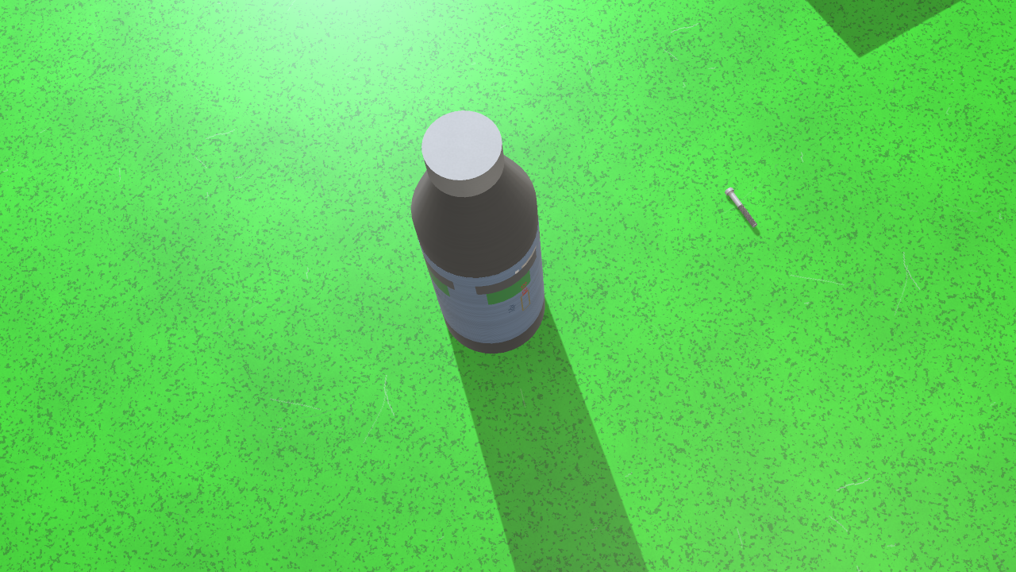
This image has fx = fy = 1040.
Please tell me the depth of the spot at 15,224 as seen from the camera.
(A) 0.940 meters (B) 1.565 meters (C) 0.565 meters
(C)
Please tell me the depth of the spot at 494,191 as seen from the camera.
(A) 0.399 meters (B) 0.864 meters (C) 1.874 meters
(A)
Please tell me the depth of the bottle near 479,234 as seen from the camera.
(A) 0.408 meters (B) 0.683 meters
(A)
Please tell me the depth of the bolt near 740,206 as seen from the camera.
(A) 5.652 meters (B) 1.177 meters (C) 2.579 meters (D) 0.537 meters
(D)
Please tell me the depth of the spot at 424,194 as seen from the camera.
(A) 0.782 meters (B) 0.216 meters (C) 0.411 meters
(C)
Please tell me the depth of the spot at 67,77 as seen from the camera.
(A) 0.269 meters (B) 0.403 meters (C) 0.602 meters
(C)
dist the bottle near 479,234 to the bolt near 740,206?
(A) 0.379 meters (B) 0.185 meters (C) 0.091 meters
(B)
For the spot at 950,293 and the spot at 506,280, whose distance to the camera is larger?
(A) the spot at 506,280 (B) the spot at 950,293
(B)
